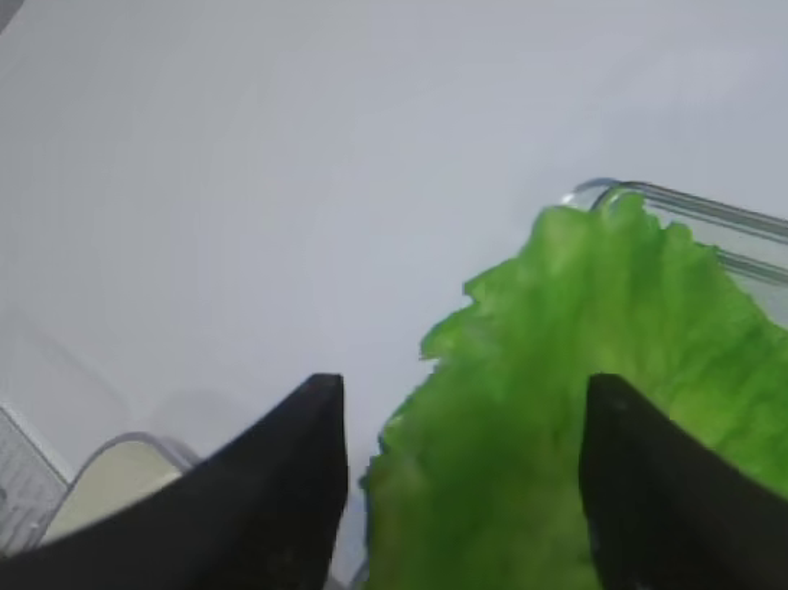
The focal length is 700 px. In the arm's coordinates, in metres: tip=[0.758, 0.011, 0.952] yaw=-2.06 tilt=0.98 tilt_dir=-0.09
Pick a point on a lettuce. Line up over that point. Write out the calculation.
Lettuce: pixel (479, 553)
Spot straight below the gripper: (470, 430)
Gap right in the picture ≈ -0.006 m
Gap up in the picture ≈ -0.019 m
Picture right, in the arm's axes = (cos(yaw), sin(yaw)) = (cos(-2.06), sin(-2.06)) = (-0.470, -0.883)
Picture up, in the arm's axes = (-sin(yaw), cos(yaw)) = (0.883, -0.470)
Move = gap right × picture right + gap up × picture up = -0.006 × (-0.470, -0.883) + (-0.019) × (0.883, -0.470) = (-0.014, 0.014) m
Target = tip + move = (0.758, 0.011) + (-0.014, 0.014) = (0.744, 0.025) m
Length of the move = √((-0.014)² + 0.014²) = 0.01980 m
Lined up to begin with (within 0.02 m)? 0.01980 < 0.02, so yes
